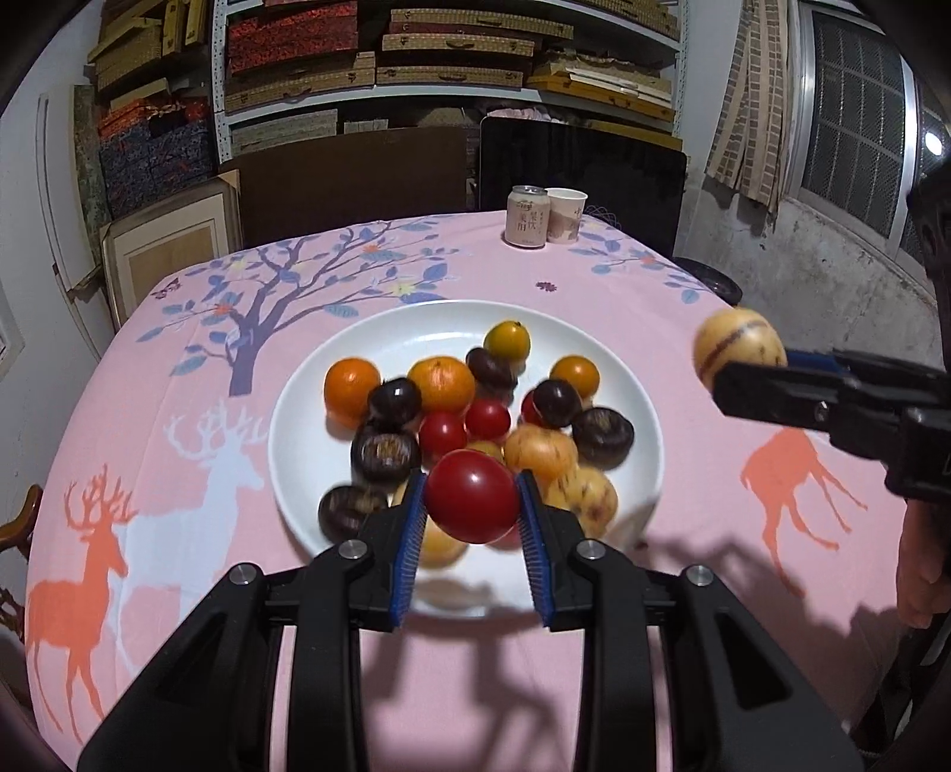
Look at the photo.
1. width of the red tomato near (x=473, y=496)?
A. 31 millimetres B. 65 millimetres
A.
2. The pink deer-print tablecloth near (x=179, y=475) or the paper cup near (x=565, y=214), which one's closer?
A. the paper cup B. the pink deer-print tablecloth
B.
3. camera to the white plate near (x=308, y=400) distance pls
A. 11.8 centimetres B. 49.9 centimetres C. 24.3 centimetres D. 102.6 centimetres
C.
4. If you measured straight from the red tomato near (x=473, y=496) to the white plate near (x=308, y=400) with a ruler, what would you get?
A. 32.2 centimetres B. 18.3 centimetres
B.
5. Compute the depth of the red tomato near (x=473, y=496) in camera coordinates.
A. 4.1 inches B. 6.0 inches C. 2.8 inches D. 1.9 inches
A.
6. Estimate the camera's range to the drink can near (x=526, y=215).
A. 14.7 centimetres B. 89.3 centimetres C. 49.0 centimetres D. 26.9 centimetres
C.
